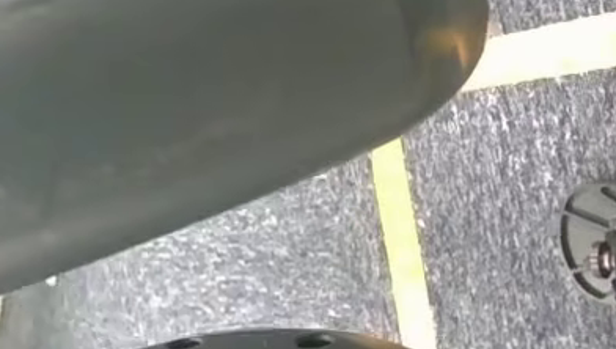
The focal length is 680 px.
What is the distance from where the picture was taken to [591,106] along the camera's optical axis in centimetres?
55.9

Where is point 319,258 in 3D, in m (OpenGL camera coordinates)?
(0.011, -0.094, -0.795)

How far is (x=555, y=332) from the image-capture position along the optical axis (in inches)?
24.41

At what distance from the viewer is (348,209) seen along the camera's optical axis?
753mm

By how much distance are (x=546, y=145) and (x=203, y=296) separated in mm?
534

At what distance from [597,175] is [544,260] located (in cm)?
9.1

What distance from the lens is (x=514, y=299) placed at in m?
0.64

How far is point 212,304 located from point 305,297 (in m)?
0.18

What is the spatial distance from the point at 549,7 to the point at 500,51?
0.180 feet

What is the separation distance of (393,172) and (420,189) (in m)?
0.03

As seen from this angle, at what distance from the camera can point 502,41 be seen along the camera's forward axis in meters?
0.60

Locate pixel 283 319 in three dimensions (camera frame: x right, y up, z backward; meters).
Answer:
(-0.033, -0.176, -0.855)

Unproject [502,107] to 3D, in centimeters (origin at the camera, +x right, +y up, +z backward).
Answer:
(16.7, 6.0, -60.9)

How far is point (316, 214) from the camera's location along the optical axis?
78.5cm

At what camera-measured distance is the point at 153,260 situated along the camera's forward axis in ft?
3.33

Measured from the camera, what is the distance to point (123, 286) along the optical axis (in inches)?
42.68

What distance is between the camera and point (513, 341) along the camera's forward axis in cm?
64.9

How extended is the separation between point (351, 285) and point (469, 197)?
0.19m
